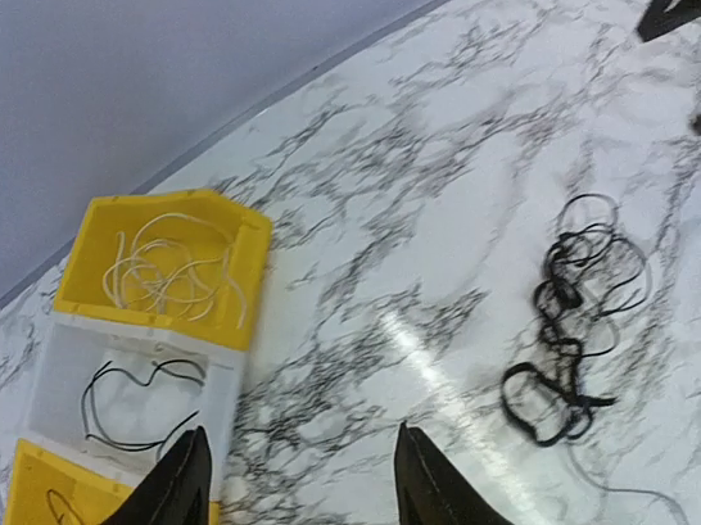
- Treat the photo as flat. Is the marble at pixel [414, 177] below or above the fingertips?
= Above
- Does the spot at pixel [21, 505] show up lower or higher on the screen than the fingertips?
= Lower
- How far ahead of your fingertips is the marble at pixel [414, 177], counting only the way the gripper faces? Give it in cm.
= 31.3
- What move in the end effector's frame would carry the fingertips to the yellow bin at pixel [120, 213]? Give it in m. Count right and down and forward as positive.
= (-0.173, +0.066, +0.299)
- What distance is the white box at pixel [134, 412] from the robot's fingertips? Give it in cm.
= 32.7
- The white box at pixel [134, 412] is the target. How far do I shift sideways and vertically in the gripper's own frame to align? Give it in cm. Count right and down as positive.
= (-15.3, +21.9)
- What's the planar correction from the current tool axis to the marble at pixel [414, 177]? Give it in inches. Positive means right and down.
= (+4.2, +1.4)
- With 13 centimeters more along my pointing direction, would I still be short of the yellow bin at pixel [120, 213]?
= Yes
